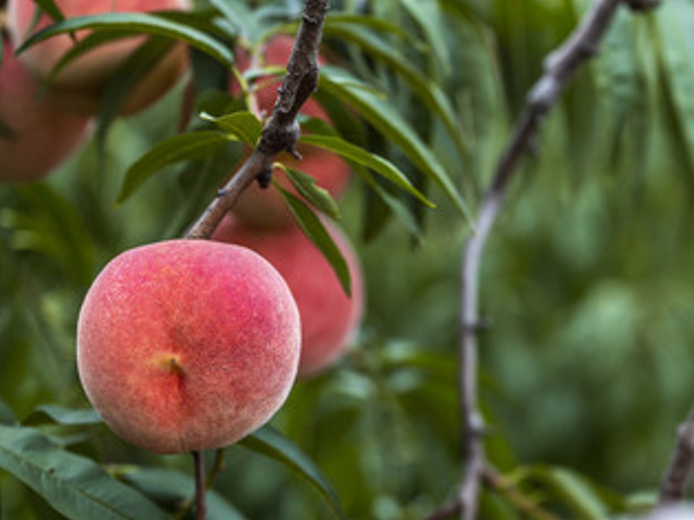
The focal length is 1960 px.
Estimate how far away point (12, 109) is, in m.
0.839
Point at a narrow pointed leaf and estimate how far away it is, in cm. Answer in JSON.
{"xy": [87, 492], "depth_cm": 67.9}
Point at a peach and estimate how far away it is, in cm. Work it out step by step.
Position in the image: (188, 344)
Edge pixels: (80, 371), (298, 318)
Size in pixels = √((298 − 80)² + (371 − 318)²) = 224 px
Real size ≈ 7.2 cm
Depth = focal length × real size / size in pixels = 1960 × 7.2 / 224 = 63.0 cm
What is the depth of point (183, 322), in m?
0.628
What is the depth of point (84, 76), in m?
0.816
